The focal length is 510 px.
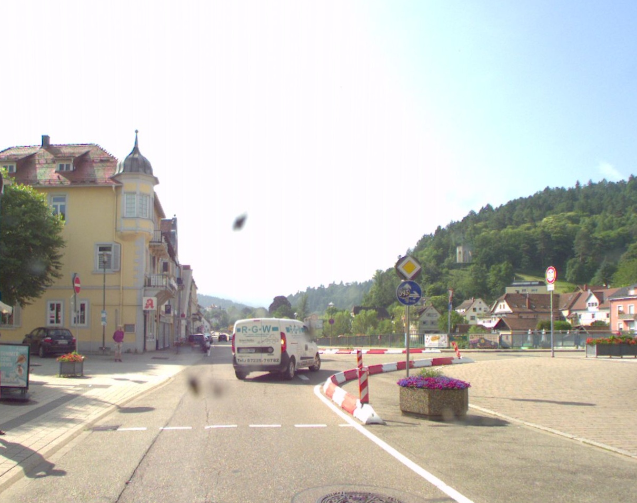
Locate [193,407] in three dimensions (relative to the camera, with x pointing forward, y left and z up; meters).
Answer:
(9.31, 2.43, -2.95)

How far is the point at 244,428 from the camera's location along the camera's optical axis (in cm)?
737

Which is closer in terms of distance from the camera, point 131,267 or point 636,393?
point 636,393

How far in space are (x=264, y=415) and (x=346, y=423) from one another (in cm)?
142

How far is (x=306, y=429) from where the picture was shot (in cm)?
747

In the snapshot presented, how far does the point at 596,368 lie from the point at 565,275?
5.65m

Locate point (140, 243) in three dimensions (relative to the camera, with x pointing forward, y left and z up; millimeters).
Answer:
(30390, 11172, 590)

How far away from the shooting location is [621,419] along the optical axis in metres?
9.25

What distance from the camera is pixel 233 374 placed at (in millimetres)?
16319

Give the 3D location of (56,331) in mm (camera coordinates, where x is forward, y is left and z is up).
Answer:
(23885, 13522, -3898)

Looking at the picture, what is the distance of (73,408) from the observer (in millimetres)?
8712

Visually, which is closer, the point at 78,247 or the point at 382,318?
the point at 382,318

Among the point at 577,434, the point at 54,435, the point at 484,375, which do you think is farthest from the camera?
the point at 484,375

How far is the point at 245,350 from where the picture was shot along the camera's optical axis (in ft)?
48.3

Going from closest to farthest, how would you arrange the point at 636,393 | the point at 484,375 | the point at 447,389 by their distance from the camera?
the point at 447,389, the point at 636,393, the point at 484,375

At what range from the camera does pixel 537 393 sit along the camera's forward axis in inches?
467

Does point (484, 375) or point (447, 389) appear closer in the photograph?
point (447, 389)

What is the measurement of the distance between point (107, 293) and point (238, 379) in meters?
18.5

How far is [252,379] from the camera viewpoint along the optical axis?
582 inches

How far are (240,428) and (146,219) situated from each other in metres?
25.6

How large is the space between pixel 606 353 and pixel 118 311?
946 inches

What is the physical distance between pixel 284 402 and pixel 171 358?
1786cm

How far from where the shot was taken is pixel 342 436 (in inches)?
343
